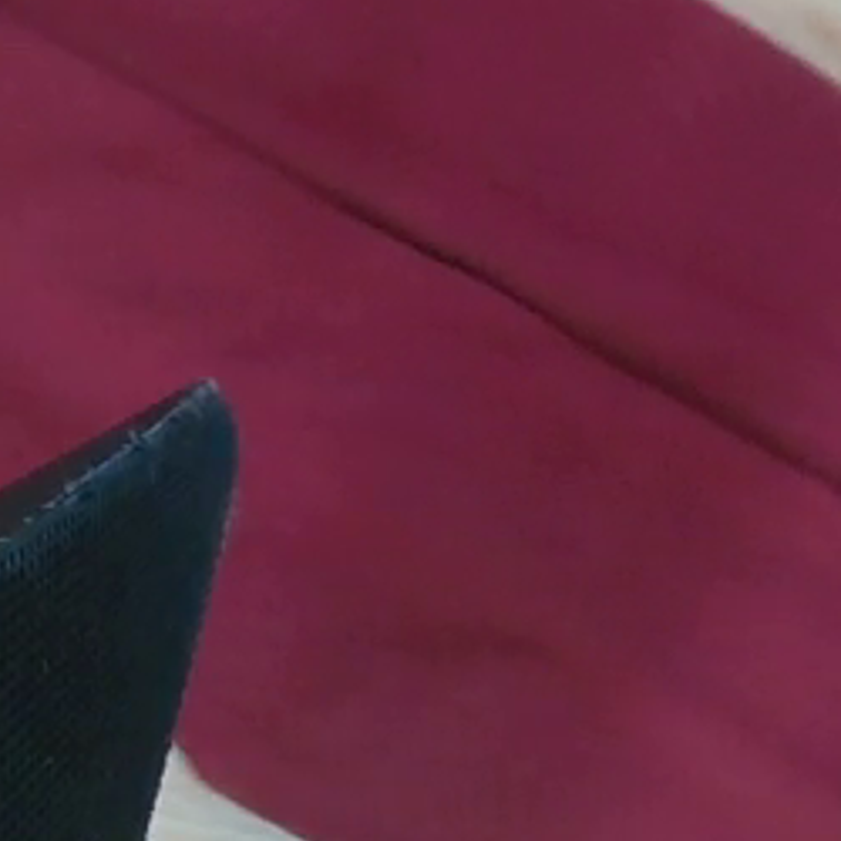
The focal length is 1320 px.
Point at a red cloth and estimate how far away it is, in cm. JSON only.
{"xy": [68, 58], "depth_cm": 27.0}
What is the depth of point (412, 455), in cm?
29.7
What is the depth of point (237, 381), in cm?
28.5
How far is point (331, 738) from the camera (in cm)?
29.4
